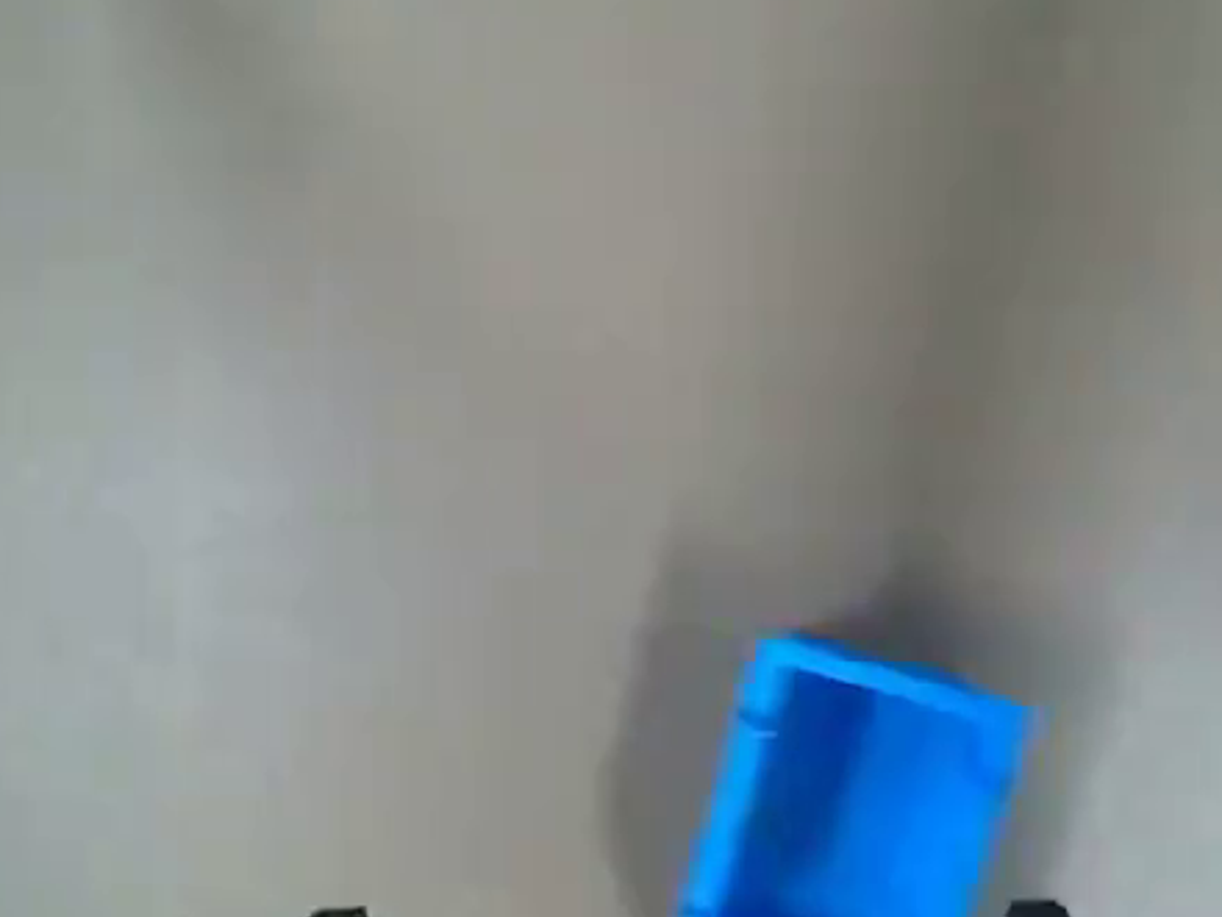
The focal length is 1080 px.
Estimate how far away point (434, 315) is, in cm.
51.0
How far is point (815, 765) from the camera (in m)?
0.524
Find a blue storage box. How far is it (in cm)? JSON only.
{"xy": [845, 846], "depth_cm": 52.6}
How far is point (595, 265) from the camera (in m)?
0.506
